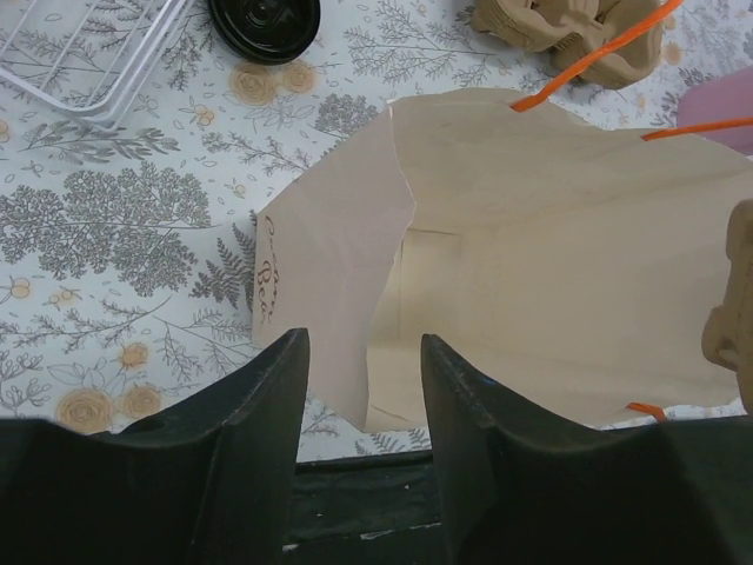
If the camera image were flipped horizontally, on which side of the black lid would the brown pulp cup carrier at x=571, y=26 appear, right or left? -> left
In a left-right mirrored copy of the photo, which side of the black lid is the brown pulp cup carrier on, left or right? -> left
